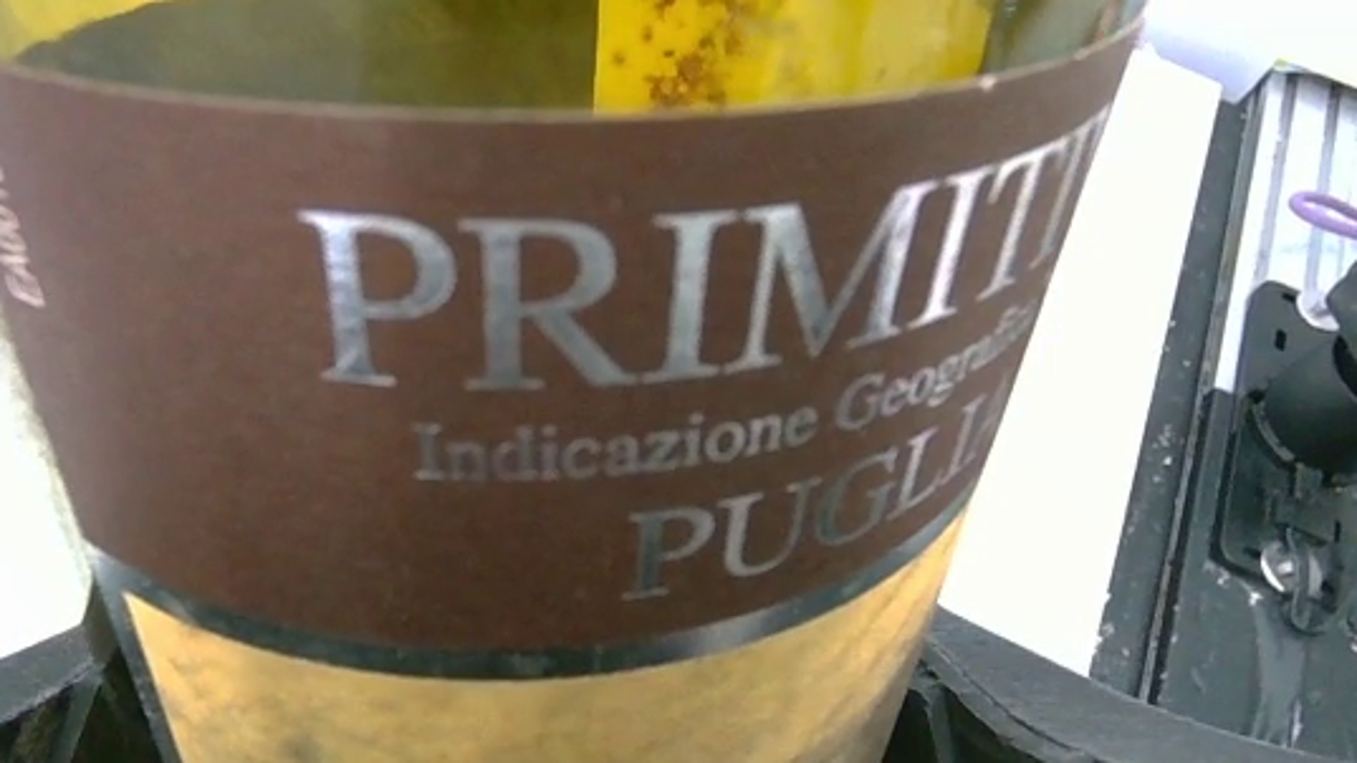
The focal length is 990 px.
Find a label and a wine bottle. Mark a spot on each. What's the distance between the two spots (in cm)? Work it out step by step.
Label: at (403, 385), depth ~ 5.0 cm
Wine bottle: at (509, 233), depth ~ 4.6 cm
Gap across the image ~ 0.9 cm
Depth gap = 5.0 - 4.6 = 0.4 cm
Distance = sqrt(gap across the image**2 + depth gap**2) = sqrt(0.9**2 + 0.4**2) = 1.0 cm
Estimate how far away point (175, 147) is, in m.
0.046
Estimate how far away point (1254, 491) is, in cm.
51.5
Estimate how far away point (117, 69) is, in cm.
4.5
